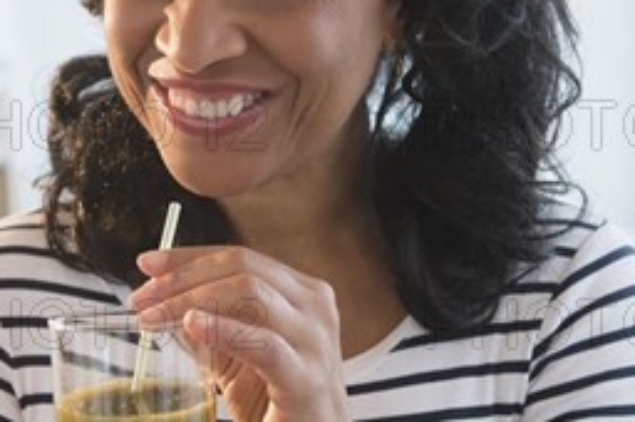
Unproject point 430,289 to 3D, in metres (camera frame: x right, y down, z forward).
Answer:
(0.09, 0.06, 1.26)

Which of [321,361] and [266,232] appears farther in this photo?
[266,232]

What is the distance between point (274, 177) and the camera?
1.17m

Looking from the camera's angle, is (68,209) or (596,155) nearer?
(68,209)

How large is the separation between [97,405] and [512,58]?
54 centimetres

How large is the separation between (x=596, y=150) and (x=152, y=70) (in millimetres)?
2474

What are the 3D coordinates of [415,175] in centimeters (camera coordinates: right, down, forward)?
(8, -3, 133)

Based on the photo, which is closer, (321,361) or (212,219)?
(321,361)

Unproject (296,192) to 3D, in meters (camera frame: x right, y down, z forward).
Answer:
(-0.02, -0.02, 1.29)

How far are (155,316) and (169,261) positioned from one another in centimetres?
4

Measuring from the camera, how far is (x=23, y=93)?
6948 mm

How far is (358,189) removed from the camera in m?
1.34

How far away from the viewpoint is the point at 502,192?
1.32 metres

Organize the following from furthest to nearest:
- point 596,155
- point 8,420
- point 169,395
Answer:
point 596,155, point 8,420, point 169,395

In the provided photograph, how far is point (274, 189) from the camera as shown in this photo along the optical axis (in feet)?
4.21

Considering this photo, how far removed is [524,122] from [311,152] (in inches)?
10.2

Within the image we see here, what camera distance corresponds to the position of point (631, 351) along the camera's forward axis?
1.23 metres

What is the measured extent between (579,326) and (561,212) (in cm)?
13

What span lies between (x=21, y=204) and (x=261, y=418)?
568cm

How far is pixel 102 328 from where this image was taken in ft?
3.07

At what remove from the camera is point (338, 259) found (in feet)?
4.32

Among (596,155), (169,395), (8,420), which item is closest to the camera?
(169,395)

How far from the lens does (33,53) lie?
722 cm
